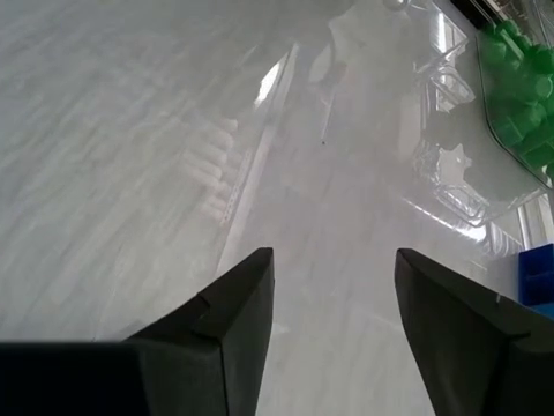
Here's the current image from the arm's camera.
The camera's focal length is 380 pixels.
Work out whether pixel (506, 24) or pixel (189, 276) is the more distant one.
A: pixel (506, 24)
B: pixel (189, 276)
A
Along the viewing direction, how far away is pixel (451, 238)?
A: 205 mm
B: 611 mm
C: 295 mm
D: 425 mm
C
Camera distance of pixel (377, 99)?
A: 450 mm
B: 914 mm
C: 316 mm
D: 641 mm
C
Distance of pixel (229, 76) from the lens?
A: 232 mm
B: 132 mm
A
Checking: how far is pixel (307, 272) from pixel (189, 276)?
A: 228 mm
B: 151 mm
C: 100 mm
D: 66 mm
D
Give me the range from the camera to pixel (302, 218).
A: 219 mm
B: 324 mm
A
